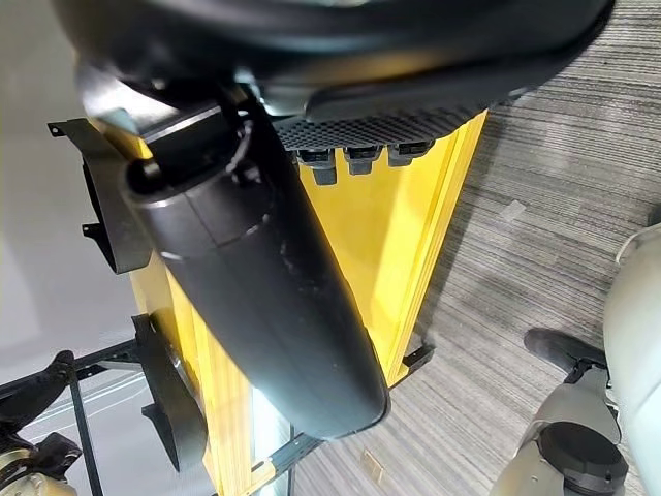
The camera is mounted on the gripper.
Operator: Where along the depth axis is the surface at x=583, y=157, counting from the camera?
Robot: ~20.8 inches.
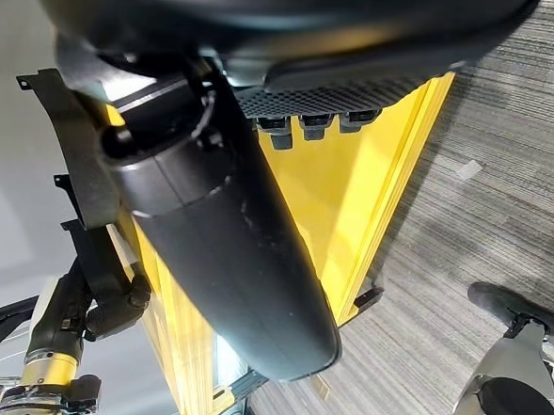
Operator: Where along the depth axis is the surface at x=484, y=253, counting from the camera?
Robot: ~23.6 inches.
